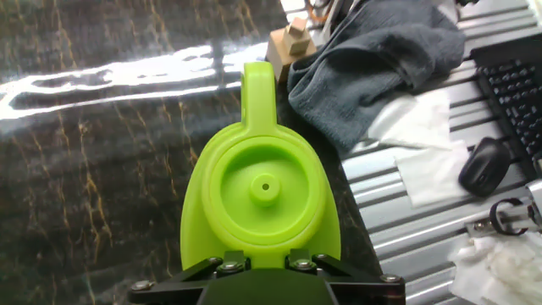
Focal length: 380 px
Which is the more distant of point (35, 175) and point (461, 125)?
Point (461, 125).
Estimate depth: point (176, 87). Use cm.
60.6 centimeters.
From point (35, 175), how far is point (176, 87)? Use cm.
23.5 centimeters.
